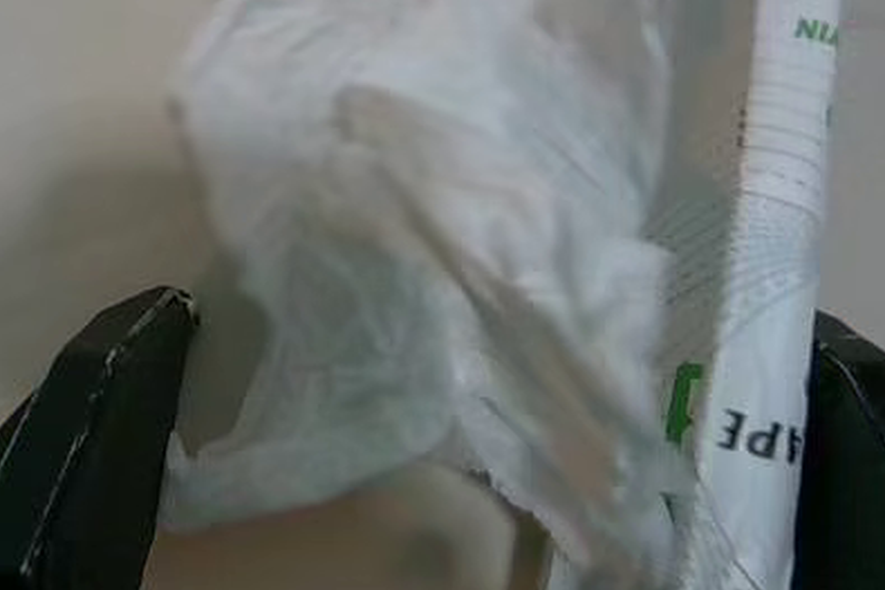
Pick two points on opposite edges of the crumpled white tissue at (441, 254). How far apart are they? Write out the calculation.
Actual span ≈ 4.9 cm
Opposite edges: (223, 249), (666, 261)
Apparent span = √((666 − 223)² + (261 − 249)²) = 443 px
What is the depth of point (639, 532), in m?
0.079
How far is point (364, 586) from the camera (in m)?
0.098
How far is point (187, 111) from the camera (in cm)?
10.7
